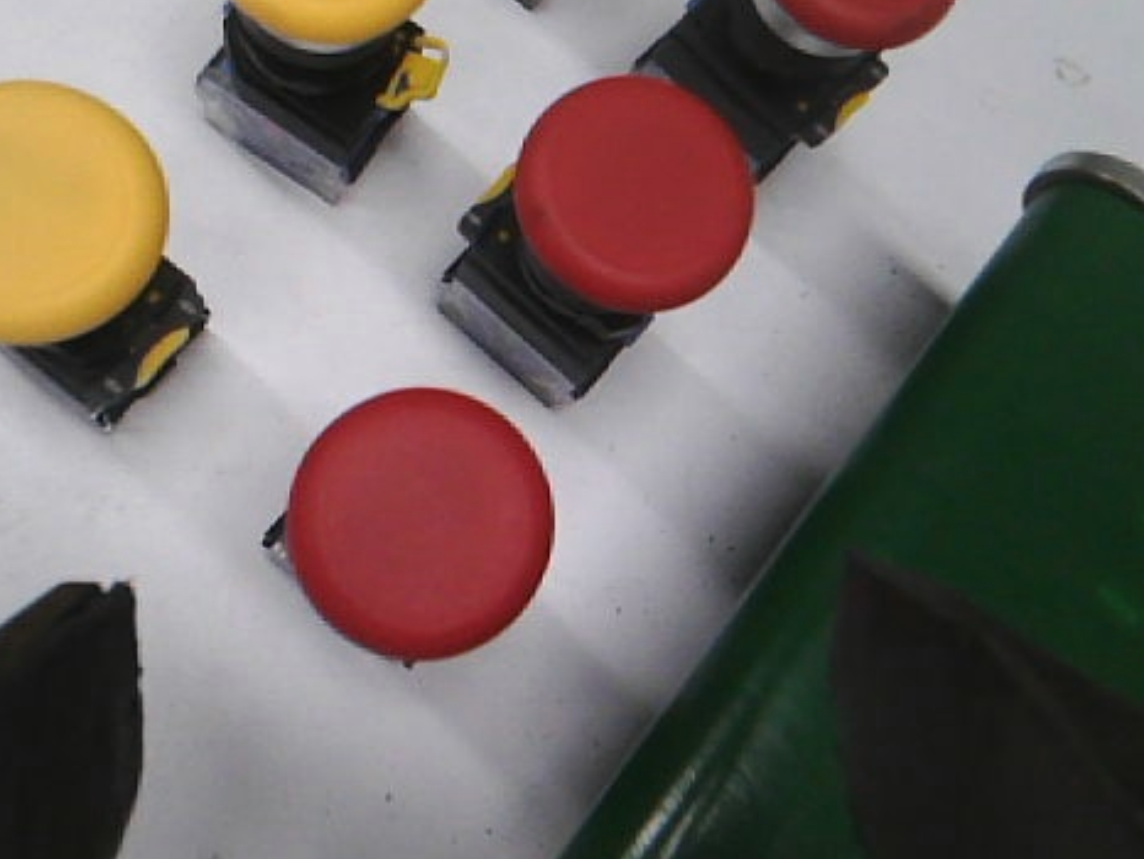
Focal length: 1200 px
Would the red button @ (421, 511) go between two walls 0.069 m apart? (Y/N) Y
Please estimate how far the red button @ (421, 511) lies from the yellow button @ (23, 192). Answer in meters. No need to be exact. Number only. 0.07
